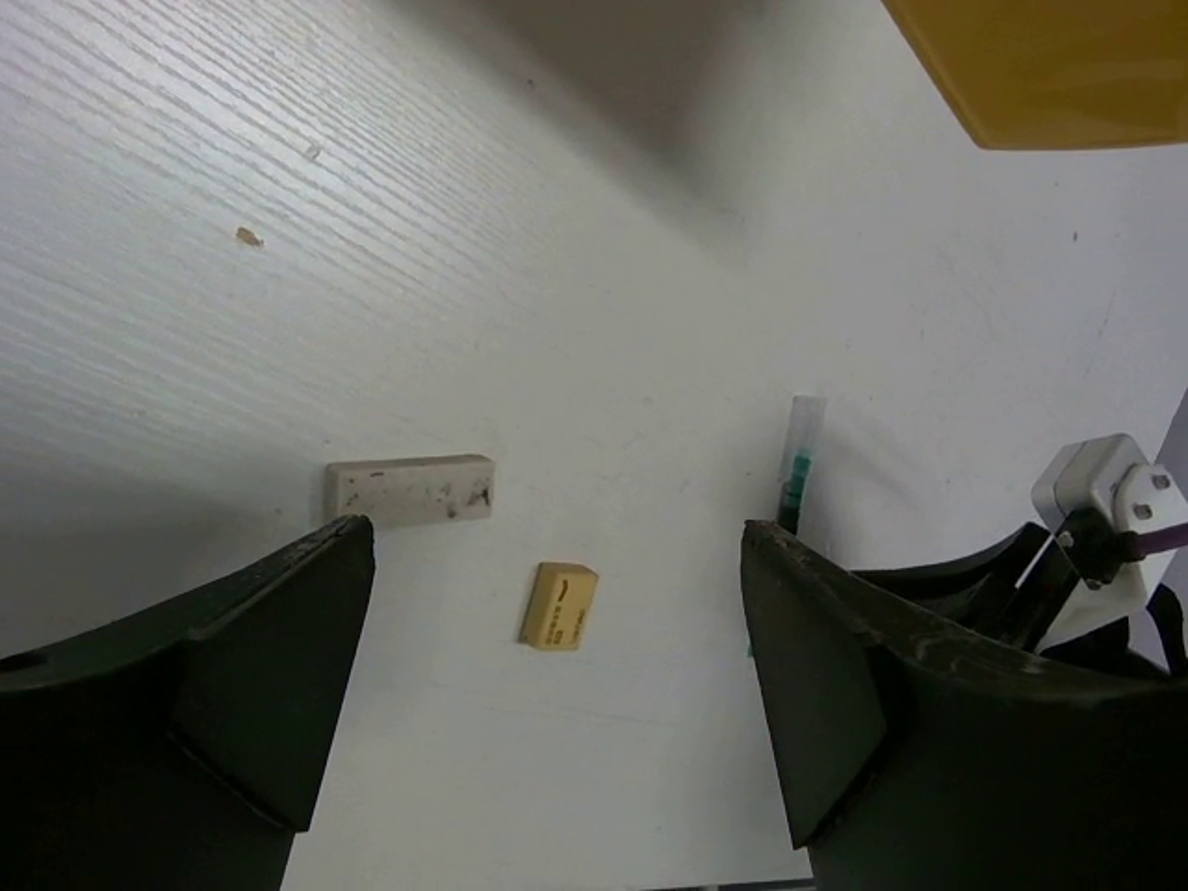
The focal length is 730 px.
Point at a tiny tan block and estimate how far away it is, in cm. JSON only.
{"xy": [563, 593], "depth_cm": 28.1}
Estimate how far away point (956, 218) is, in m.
0.40
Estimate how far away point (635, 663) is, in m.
0.34
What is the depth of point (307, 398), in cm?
21.6
